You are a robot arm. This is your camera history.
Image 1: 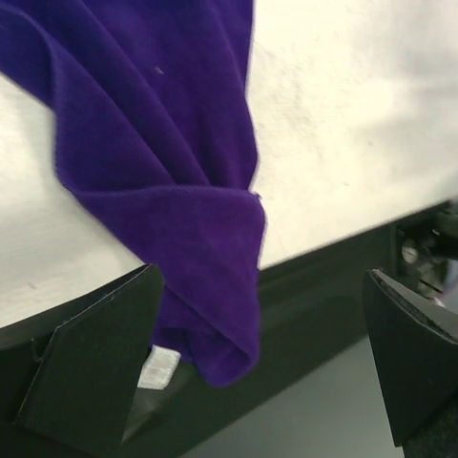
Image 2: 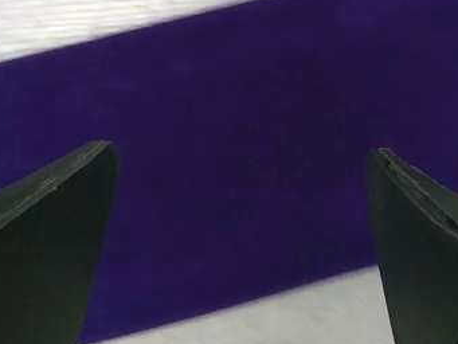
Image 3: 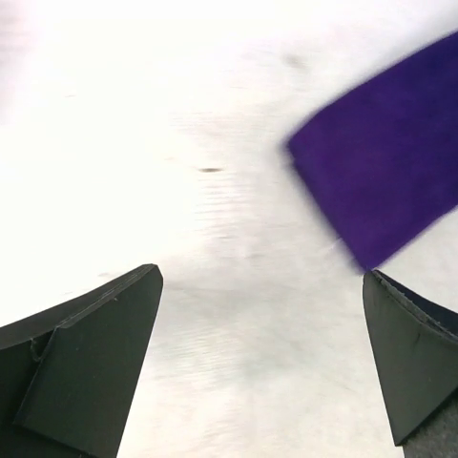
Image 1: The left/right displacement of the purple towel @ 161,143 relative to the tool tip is 7.0 cm to the left.
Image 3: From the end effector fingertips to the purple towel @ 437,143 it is 24.7 cm.
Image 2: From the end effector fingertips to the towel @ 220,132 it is 11.7 cm.
